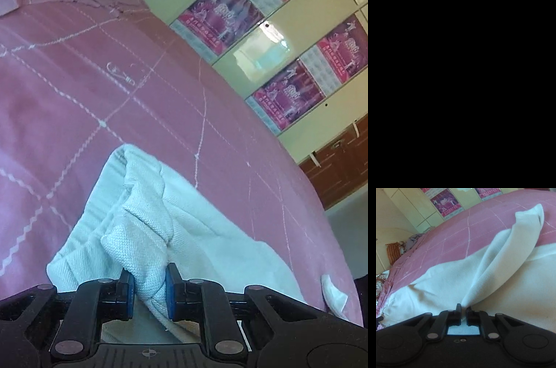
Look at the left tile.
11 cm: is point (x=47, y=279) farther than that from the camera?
yes

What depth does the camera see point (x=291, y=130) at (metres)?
About 2.101 m.

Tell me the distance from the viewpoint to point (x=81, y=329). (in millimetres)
Around 65 mm.

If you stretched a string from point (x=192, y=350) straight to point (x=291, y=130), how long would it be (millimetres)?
Close to 2271 mm.

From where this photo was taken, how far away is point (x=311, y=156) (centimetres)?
It's roughly 251.8 cm from the lens.

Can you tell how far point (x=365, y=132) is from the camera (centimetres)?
It's roughly 251.2 cm from the lens.

